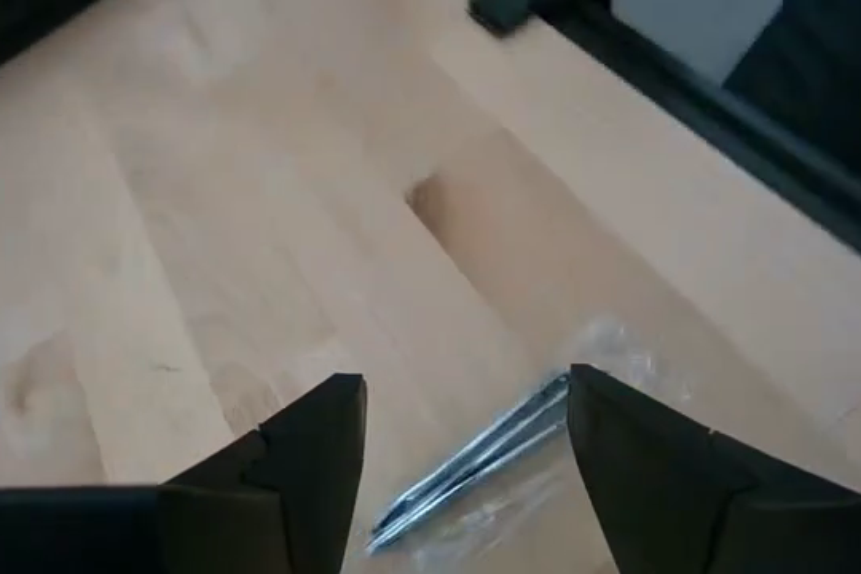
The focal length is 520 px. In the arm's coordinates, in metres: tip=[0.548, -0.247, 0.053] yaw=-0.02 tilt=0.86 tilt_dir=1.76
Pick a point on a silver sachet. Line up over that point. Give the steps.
Silver sachet: pixel (496, 459)
Where the gripper would land: (492, 432)
Gap right in the image ~ 0.000 m
Gap up in the image ~ -0.008 m
Image right, in the arm's axes = (cos(yaw), sin(yaw)) = (cos(-0.02), sin(-0.02)) = (1.000, -0.020)
Image up, in the arm's axes = (-sin(yaw), cos(yaw)) = (0.020, 1.000)
Move = gap right * image right + gap up * image up = 0.000 * (1.000, -0.020) + (-0.008) * (0.020, 1.000) = (0.000, -0.008) m
Goal = tip + move = (0.548, -0.247) + (0.000, -0.008) = (0.548, -0.255) m
Length of the move = sqrt(0.000**2 + (-0.008)**2) = 0.008 m
Lined up to begin with (within 0.02 m)? 0.008 < 0.02, so yes
